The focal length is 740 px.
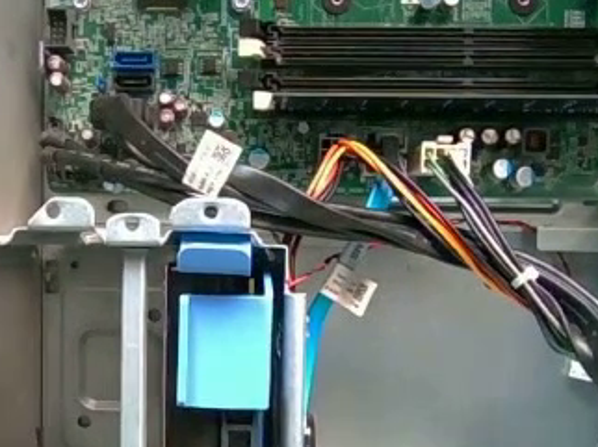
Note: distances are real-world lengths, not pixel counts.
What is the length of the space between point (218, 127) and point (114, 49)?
0.055 metres

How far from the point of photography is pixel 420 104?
291 mm

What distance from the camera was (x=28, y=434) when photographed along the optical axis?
0.281 meters

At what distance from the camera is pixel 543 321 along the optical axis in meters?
0.255

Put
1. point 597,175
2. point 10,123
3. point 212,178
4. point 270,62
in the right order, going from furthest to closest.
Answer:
point 597,175, point 270,62, point 10,123, point 212,178

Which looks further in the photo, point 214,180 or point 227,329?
point 214,180

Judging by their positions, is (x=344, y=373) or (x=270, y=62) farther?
(x=344, y=373)

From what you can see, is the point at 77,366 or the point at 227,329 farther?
the point at 77,366

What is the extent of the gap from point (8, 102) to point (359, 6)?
0.478 ft

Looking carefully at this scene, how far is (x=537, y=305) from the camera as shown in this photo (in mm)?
253

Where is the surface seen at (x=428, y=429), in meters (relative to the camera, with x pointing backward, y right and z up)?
(-0.328, 0.057, -0.091)

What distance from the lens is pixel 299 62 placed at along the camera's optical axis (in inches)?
11.82

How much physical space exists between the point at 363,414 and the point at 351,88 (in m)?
0.140

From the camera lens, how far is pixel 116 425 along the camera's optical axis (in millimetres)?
311

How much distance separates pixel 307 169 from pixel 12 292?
12.7 centimetres

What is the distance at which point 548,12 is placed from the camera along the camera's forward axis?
31.8 centimetres

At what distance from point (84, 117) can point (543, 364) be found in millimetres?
224

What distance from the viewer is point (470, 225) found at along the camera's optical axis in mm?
261

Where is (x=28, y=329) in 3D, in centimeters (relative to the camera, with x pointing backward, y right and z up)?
(-28.7, -11.0, -4.3)

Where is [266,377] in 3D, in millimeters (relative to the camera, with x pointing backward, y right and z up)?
(-166, -7, -35)

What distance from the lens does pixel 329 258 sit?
0.869 feet

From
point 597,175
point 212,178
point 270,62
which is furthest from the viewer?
point 597,175

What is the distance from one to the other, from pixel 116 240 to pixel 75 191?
0.484ft
